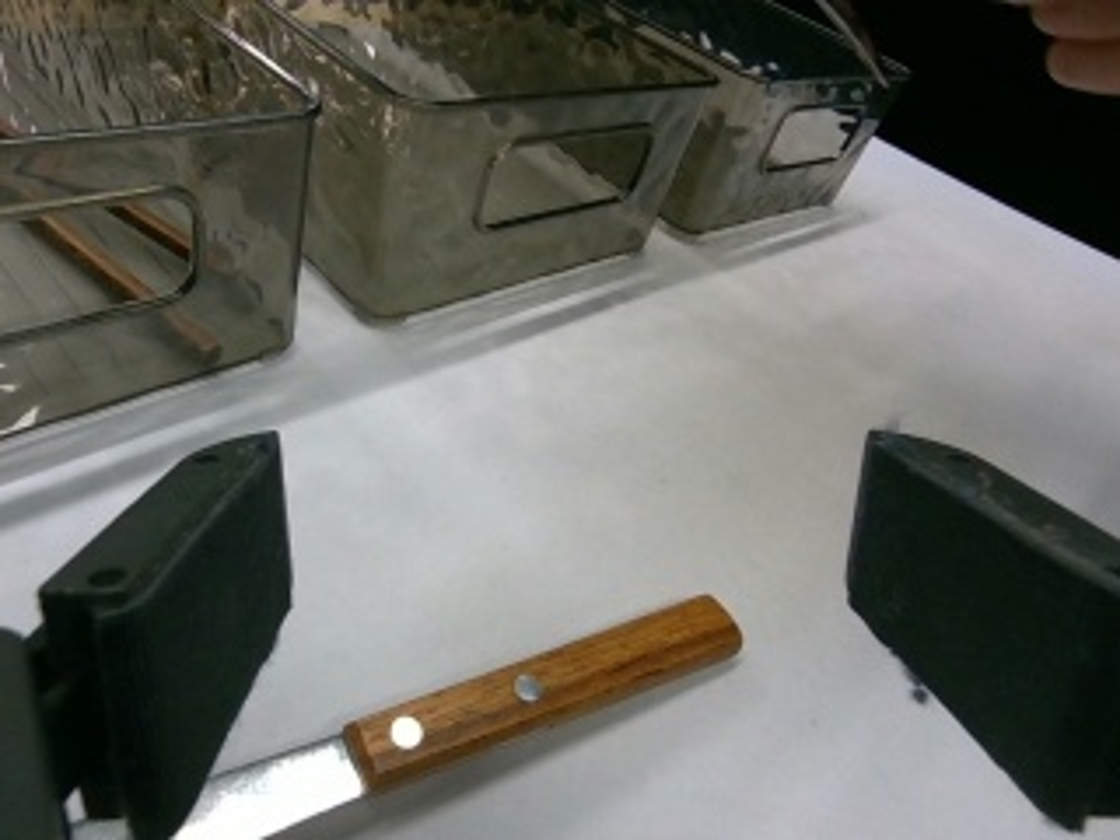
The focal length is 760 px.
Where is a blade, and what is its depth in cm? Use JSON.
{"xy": [285, 789], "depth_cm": 13.2}
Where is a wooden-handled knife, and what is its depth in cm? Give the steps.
Pixel: (404, 743)
Edges: (444, 690), (468, 756)
Span in the image = sqrt((468 - 444)^2 + (756 - 690)^2) = 70 px
Real span: about 1.3 cm
Distance = focal length * real span / span in the image = 760 * 1.3 / 70 = 14.1 cm
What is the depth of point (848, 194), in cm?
46.5
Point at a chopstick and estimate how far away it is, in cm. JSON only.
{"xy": [92, 253], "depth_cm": 23.0}
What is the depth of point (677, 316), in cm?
30.7
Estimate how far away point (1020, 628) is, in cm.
6.9
